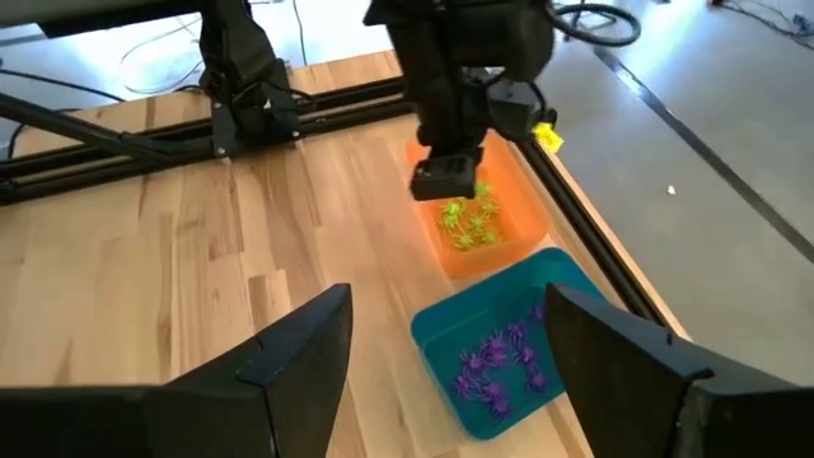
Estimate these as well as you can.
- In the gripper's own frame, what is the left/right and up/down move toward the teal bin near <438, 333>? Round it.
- right by 1 in, then down by 8 in
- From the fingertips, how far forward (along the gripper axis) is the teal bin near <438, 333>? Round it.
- 11 in
